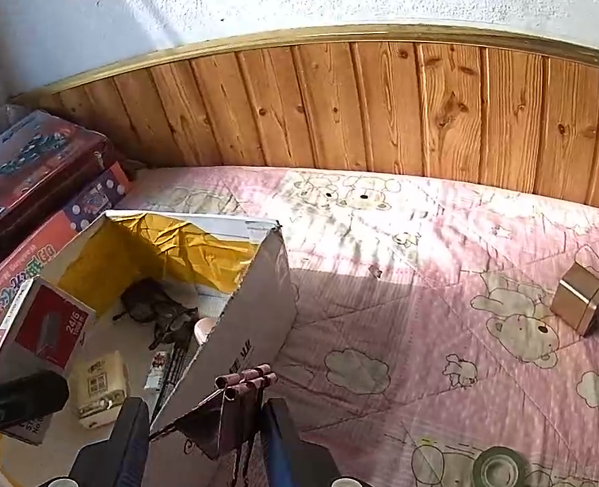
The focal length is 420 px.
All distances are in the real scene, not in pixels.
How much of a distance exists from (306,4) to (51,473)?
66.1 centimetres

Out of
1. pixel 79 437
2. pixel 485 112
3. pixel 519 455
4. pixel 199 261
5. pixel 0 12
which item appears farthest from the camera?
pixel 0 12

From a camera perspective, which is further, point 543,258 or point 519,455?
point 543,258

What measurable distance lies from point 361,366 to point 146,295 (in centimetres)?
26.6

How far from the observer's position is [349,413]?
340mm

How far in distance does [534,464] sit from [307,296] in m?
0.296

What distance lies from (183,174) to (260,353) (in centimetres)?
49.0

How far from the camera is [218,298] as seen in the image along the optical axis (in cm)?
47.2

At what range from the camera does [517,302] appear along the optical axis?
41.0cm

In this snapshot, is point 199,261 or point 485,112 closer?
point 199,261

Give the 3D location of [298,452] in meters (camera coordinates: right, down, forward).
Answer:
(0.001, 0.046, 0.085)

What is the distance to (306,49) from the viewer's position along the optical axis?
571 millimetres

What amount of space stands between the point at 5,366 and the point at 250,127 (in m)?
0.611

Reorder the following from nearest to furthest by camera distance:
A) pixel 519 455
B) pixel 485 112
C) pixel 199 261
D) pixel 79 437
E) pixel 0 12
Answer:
1. pixel 519 455
2. pixel 79 437
3. pixel 199 261
4. pixel 485 112
5. pixel 0 12

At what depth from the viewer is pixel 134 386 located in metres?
0.385

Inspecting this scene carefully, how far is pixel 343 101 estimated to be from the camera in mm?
607

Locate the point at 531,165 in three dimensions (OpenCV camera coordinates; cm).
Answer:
(35.3, -12.4, 55.0)

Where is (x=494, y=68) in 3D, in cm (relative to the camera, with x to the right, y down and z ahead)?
(27.6, -24.0, 49.0)

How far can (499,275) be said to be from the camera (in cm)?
44.2

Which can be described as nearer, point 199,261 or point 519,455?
point 519,455

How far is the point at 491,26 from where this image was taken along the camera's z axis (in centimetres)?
45.9

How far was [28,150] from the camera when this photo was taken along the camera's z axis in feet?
2.268

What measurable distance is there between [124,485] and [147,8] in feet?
2.371
